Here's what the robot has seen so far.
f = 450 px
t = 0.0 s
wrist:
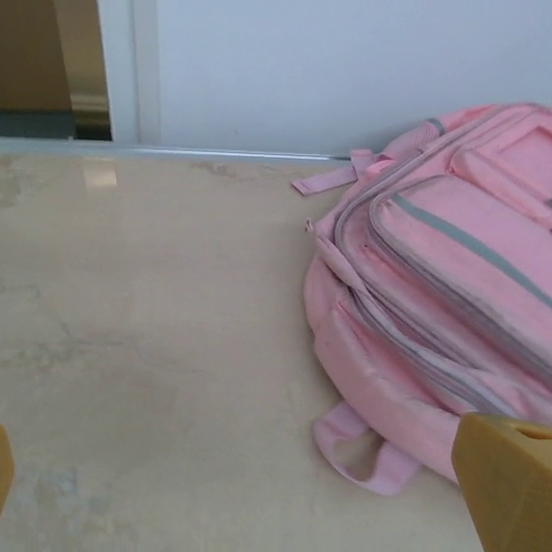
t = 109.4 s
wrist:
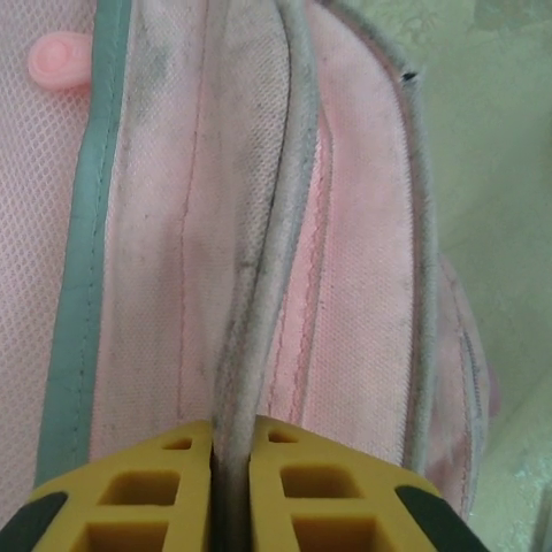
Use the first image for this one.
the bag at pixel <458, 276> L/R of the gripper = Right
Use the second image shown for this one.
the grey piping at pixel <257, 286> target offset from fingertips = 0.2 inches right, 1.4 inches up and 0.0 inches forward
